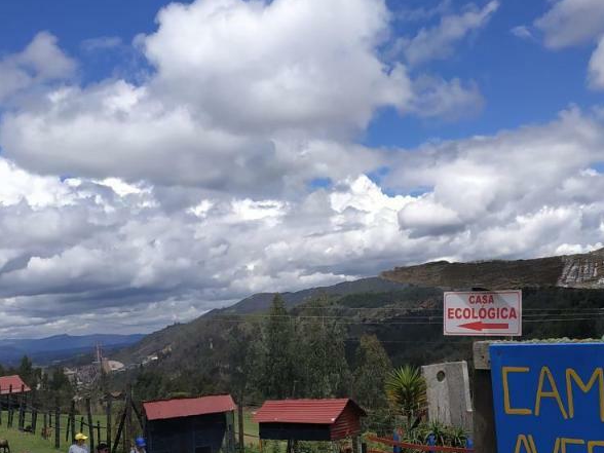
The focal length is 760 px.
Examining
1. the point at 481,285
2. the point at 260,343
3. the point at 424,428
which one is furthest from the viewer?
the point at 260,343

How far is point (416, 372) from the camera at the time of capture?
24936mm

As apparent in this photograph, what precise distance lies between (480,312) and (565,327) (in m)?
66.2

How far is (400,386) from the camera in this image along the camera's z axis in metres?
24.1

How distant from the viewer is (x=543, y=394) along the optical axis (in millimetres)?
3524

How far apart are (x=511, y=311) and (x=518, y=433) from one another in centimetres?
68

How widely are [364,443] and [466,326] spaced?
1792 cm

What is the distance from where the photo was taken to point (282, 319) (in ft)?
221

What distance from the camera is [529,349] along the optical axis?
11.8 feet

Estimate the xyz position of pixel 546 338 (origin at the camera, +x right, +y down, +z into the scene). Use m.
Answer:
(1.29, 0.59, 3.86)

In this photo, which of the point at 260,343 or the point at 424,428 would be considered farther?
the point at 260,343

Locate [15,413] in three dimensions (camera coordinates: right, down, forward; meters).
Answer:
(-20.01, 13.26, 53.78)

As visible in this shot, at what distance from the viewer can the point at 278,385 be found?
6479 cm

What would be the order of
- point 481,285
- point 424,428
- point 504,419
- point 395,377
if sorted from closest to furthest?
1. point 504,419
2. point 481,285
3. point 424,428
4. point 395,377

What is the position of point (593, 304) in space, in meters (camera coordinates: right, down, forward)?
(25.64, 6.93, 64.59)

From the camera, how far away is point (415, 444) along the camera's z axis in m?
19.4

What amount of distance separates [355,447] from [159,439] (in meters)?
6.79

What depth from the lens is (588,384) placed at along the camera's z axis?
132 inches

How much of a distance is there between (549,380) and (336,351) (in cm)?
7030

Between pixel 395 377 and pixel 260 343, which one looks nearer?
pixel 395 377

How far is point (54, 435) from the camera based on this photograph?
35.7 m

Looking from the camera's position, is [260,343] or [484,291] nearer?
[484,291]

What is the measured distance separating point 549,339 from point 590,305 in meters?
66.4
